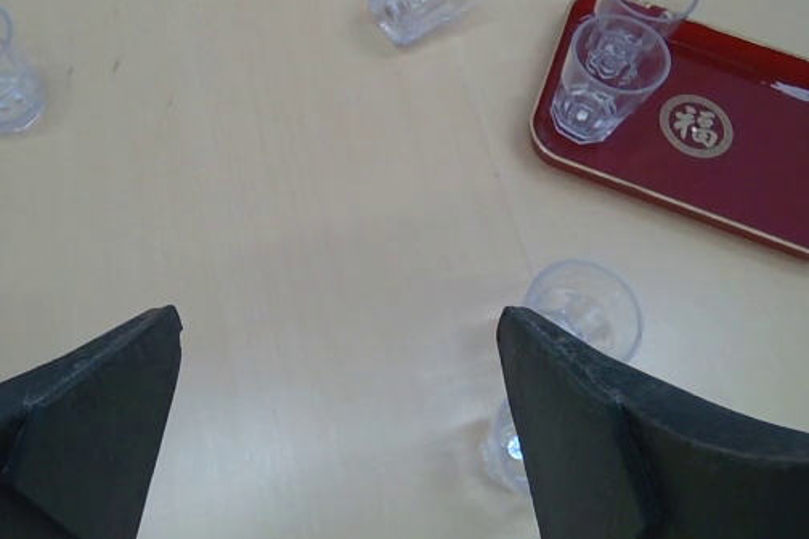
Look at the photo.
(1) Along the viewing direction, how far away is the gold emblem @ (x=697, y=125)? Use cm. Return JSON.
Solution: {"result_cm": 46.7}
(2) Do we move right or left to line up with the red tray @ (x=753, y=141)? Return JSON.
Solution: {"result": "right"}
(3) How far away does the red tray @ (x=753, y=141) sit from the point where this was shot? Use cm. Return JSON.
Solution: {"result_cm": 46.4}
